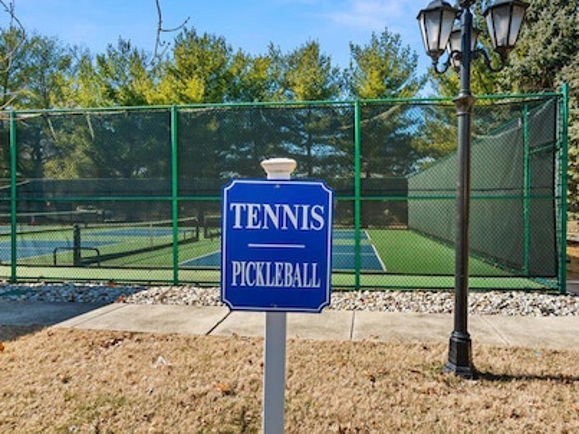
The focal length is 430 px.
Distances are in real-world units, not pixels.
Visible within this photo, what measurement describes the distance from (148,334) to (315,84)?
24.1 metres

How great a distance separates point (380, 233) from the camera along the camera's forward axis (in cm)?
782

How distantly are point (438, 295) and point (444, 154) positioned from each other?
3073mm

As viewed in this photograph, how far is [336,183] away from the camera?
7.36 meters

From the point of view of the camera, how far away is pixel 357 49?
1103 inches

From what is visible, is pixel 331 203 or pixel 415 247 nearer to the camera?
pixel 331 203

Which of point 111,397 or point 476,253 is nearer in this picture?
point 111,397

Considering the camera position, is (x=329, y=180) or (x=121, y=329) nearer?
(x=121, y=329)

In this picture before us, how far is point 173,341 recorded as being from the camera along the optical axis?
463 cm

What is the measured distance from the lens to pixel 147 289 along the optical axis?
23.1 ft

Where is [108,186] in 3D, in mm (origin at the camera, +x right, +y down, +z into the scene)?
(-3176, -550, 7702)

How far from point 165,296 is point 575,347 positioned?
5295mm

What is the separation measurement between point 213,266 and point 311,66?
2246 cm

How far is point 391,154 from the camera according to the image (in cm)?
728

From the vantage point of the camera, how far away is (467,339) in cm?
377

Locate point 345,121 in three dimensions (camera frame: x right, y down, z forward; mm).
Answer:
(960, -1628, 7273)

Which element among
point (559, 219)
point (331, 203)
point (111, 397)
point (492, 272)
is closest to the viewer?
point (331, 203)

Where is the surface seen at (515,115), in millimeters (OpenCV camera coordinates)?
(3929, -1764, 7344)

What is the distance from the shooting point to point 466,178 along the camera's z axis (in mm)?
3763

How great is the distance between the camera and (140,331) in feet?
16.3

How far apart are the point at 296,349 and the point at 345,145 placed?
402 cm

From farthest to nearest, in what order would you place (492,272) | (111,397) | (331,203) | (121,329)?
(492,272) > (121,329) > (111,397) > (331,203)

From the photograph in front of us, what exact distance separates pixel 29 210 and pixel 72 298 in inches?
87.3
